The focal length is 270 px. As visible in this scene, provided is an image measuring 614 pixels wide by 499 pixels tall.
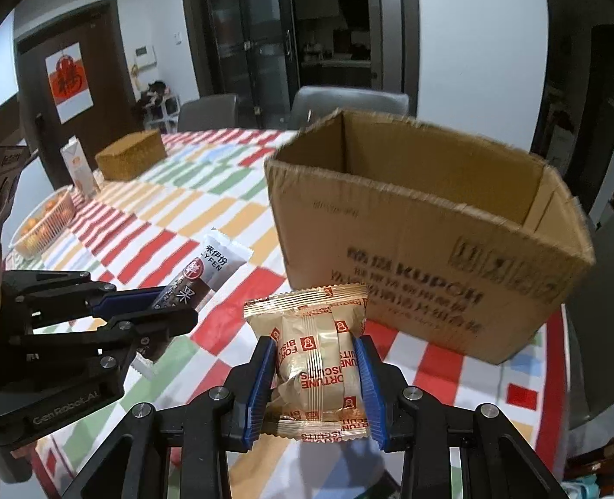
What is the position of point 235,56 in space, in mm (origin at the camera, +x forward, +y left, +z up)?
(1463, 502, 1363)

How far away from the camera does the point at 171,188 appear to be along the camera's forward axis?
0.511 metres

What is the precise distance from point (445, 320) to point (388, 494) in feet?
0.474

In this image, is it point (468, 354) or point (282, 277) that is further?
point (282, 277)

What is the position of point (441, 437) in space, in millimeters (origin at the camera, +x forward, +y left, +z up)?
(51, -36, -49)

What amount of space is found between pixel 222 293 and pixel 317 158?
6.96 inches

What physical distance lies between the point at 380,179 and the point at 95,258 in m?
0.481

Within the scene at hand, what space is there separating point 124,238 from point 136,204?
0.420ft

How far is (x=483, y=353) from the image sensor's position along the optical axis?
185 millimetres

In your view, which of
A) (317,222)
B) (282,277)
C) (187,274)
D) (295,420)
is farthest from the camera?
(282,277)

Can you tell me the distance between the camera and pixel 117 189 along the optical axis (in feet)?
1.915

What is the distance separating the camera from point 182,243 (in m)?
0.364

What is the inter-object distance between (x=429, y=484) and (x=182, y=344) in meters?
0.262

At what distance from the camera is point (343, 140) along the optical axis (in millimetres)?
282

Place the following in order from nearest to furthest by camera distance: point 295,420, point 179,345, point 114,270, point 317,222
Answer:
point 295,420
point 317,222
point 179,345
point 114,270

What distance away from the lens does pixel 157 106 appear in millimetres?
1677

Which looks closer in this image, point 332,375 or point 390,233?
point 332,375

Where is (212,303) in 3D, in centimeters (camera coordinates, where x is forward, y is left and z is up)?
(27.9, 10.5, -5.9)

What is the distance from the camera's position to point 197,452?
48 mm

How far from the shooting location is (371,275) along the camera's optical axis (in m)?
0.197

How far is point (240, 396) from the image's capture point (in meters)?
0.074

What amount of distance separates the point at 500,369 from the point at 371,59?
162.0 cm
